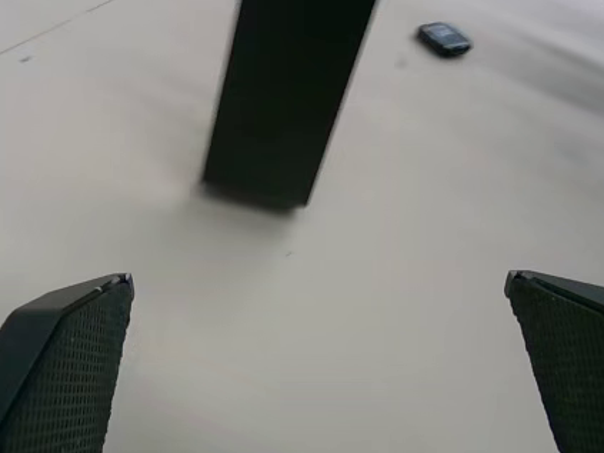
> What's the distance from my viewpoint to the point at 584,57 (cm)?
52 centimeters
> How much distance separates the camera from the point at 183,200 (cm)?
27 centimeters
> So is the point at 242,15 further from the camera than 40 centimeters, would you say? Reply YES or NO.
NO
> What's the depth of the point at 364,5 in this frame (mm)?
206 millimeters
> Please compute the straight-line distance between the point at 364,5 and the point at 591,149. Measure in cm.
28 centimeters
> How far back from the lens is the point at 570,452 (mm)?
83 millimeters
